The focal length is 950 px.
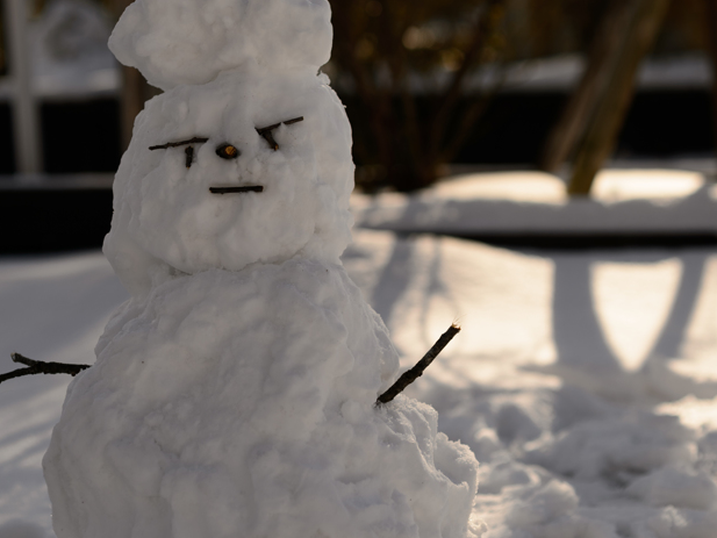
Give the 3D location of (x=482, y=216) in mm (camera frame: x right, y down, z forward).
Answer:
(635, -267, 4806)

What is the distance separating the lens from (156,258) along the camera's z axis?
5.37 ft

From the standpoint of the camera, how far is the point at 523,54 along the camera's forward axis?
11.4m

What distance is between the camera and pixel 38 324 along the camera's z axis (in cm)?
337

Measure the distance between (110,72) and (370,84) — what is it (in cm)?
740

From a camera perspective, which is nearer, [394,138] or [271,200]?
[271,200]

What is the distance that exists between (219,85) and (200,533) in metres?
0.71

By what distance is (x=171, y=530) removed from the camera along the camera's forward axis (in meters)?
1.43

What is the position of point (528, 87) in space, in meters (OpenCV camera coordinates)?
(1.66, -1.77, 9.15)

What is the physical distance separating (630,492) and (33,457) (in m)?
1.49

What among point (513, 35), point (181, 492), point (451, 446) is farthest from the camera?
point (513, 35)

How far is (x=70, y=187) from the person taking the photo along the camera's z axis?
4.62 meters

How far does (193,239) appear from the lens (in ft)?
4.99

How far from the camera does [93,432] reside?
1.49 m

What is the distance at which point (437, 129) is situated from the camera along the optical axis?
6.23 m

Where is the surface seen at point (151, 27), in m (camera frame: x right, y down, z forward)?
(-0.33, -0.39, 1.53)

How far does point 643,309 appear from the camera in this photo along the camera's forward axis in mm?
3820

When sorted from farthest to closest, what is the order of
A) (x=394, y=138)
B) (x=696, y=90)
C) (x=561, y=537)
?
1. (x=696, y=90)
2. (x=394, y=138)
3. (x=561, y=537)

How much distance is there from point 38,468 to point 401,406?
118 cm

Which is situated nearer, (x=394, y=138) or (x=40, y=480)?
(x=40, y=480)

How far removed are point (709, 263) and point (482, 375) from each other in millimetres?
1854

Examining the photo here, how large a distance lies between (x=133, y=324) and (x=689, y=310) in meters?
2.79

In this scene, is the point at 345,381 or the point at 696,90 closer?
the point at 345,381
